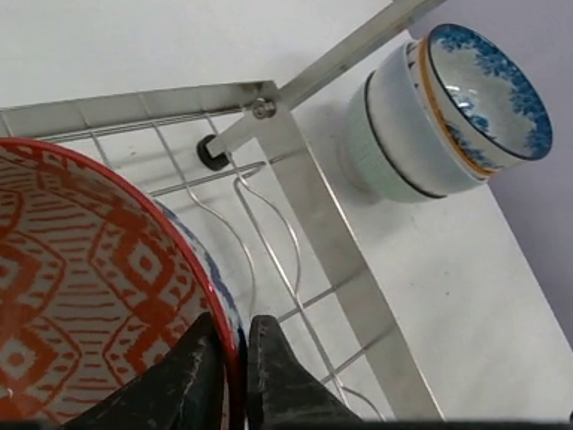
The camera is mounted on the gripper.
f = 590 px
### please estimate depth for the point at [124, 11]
38.5 cm

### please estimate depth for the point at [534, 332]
61.6 cm

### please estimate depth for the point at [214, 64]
42.6 cm

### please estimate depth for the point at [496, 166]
41.4 cm

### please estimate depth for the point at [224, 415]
12.3 cm

